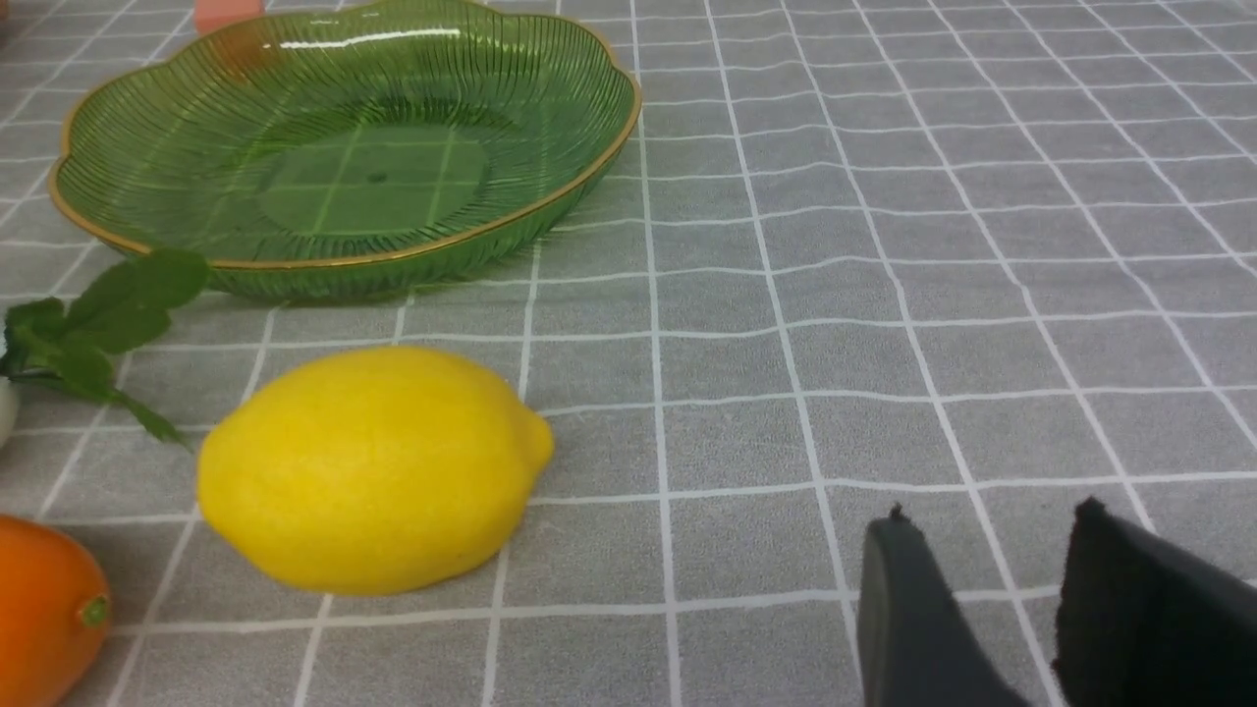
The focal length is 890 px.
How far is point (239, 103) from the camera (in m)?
0.449
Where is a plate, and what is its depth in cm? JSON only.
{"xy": [344, 167], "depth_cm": 42.6}
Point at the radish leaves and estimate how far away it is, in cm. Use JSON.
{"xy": [97, 324], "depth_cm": 30.3}
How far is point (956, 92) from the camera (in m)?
0.466
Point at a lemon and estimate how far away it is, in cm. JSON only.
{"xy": [373, 469], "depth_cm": 21.6}
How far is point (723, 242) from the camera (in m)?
0.372
